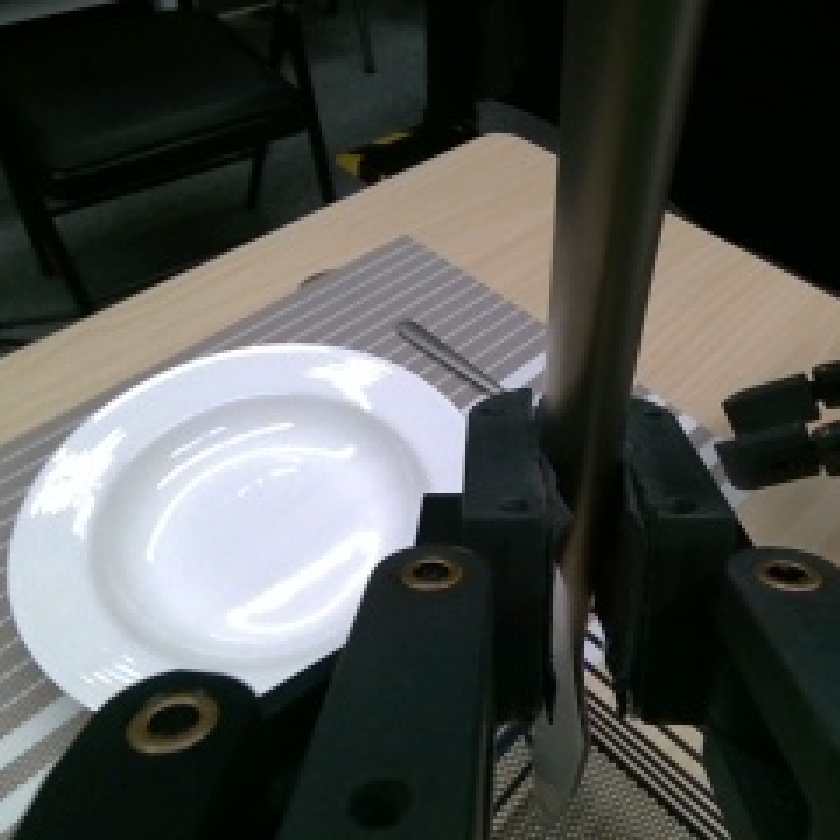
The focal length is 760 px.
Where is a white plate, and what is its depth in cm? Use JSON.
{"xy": [222, 502], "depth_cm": 37.6}
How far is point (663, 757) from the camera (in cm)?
31.3
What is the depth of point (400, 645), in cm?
6.1
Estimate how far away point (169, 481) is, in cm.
37.5
